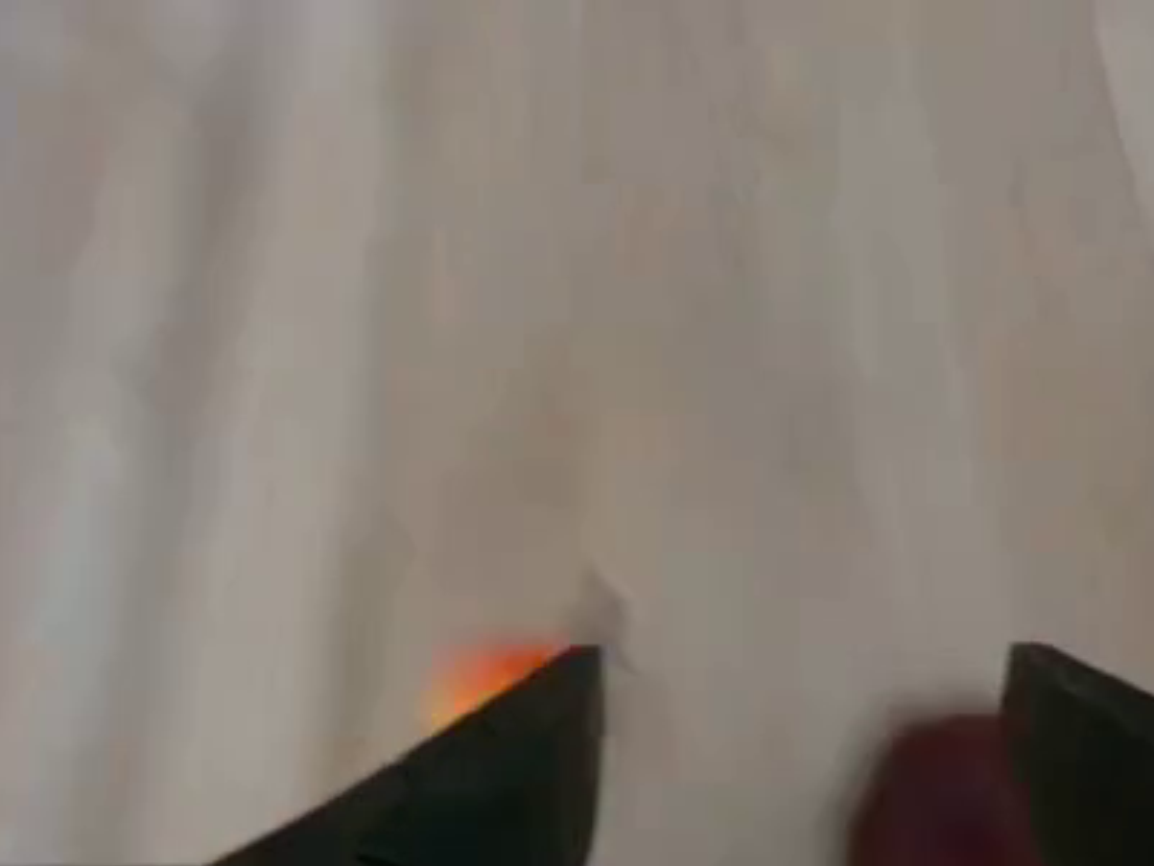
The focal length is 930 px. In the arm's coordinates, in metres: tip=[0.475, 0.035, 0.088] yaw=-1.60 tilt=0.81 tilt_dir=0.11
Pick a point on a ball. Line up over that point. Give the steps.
Ball: pixel (951, 853)
Where the gripper would land: (824, 794)
Error right in the image ≈ 0.023 m
Error up in the image ≈ -0.011 m
Image right, in the arm's axes = (cos(yaw), sin(yaw)) = (cos(-1.60), sin(-1.60)) = (-0.029, -1.000)
Image up, in the arm's axes = (-sin(yaw), cos(yaw)) = (1.000, -0.029)
Move = error right · image right + error up · image up = 0.023 · (-0.029, -1.000) + (-0.011) · (1.000, -0.029) = (-0.012, -0.023) m
Target = tip + move = (0.475, 0.035) + (-0.012, -0.023) = (0.463, 0.012) m
Distance to move = √((-0.012)² + (-0.023)²) = 0.026 m
Lined up before the move (within 0.02 m)? 0.026 ≥ 0.02, so no
